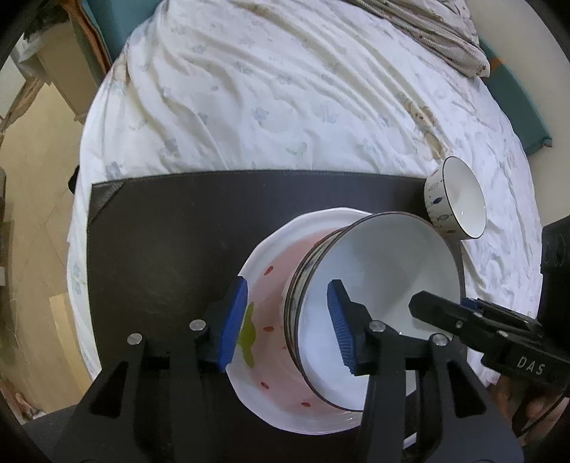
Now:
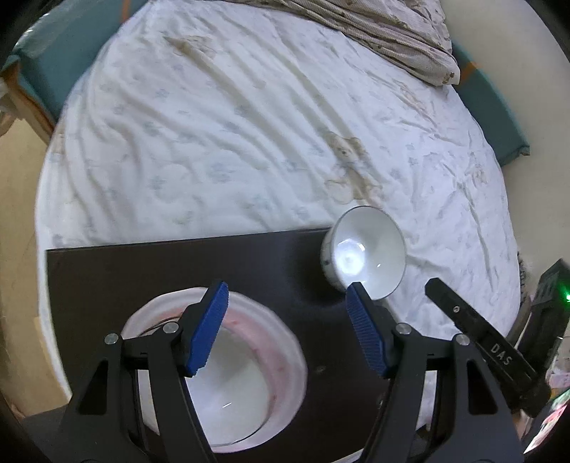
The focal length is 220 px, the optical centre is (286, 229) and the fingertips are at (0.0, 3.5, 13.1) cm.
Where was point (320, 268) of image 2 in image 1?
[425, 209]
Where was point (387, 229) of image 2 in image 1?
[469, 182]
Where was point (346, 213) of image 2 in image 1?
[446, 161]
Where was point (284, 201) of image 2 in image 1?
[386, 148]
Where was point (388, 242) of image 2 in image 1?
[468, 194]
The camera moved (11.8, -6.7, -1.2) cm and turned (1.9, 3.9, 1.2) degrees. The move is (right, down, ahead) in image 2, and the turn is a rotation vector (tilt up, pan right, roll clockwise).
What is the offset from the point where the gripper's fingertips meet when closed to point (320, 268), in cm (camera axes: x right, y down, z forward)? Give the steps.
Same point in image 1: (425, 209)
Lens distortion: too large to triangulate
Estimated depth ≈ 27.9 cm
Right of the camera ≈ 4.4 cm
Down from the camera ≈ 5.1 cm
Offset = (right, down, depth) - fingertips = (4.4, 5.1, 27.9) - (0.0, 3.5, 13.1) = (4.4, 1.6, 14.8) cm
Between the fingers? no
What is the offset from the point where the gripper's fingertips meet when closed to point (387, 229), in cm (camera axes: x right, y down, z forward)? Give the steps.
Same point in image 1: (469, 182)
Lens distortion: too large to triangulate
Estimated depth ≈ 26.8 cm
Right of the camera ≈ 13.2 cm
Down from the camera ≈ 0.1 cm
Offset = (right, down, depth) - fingertips = (13.2, 0.1, 26.8) - (0.0, 3.5, 13.1) = (13.2, -3.4, 13.7) cm
Between the fingers? no
